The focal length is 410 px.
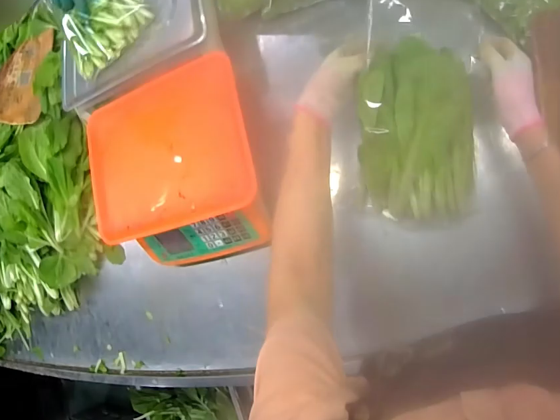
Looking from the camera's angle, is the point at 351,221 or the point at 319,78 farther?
the point at 351,221

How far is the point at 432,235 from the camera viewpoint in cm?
57.0

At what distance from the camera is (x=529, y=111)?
396mm

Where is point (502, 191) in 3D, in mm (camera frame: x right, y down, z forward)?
(340, -18, 563)

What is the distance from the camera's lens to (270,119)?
67.7cm

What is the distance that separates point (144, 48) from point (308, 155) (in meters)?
0.377

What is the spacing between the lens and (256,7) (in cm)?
60.3

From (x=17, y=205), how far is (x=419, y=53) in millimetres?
731

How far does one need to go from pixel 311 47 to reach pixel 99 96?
389 millimetres

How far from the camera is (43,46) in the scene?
2.720ft

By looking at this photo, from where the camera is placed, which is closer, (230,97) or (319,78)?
(319,78)

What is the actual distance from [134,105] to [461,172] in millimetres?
498

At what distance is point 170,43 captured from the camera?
0.619 metres

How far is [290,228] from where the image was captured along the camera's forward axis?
0.454 meters

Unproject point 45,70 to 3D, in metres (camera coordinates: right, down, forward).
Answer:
(-0.497, -0.263, 0.714)

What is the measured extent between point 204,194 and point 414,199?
0.931 ft

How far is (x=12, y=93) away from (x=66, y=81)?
0.283m

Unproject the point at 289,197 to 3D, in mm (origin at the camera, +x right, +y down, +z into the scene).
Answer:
(11, -15, 471)

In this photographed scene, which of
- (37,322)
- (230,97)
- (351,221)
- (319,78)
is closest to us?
(319,78)

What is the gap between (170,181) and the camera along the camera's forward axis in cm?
58.3

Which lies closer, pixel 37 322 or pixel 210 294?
pixel 210 294

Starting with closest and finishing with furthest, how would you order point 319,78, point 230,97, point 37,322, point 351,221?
point 319,78, point 230,97, point 351,221, point 37,322

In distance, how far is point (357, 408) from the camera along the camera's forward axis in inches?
10.88
